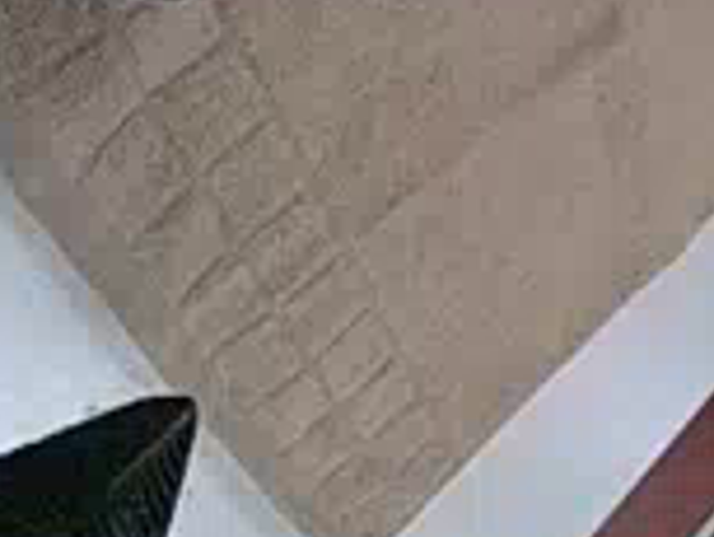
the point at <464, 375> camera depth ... 432 millimeters.
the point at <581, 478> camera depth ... 537 millimeters.
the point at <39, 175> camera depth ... 281 millimeters.
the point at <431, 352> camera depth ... 412 millimeters.
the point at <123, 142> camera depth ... 290 millimeters.
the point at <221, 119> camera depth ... 305 millimeters.
